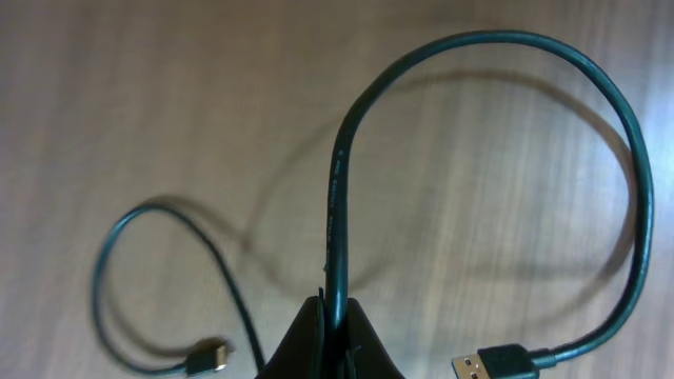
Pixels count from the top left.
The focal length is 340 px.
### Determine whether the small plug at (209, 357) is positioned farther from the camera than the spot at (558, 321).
Yes

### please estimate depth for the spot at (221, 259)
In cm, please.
22.2 cm

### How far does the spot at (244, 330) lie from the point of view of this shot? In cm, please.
21.4 cm

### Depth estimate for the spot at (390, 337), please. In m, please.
0.191 m

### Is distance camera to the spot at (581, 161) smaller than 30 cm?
Yes

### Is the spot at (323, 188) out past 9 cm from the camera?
Yes

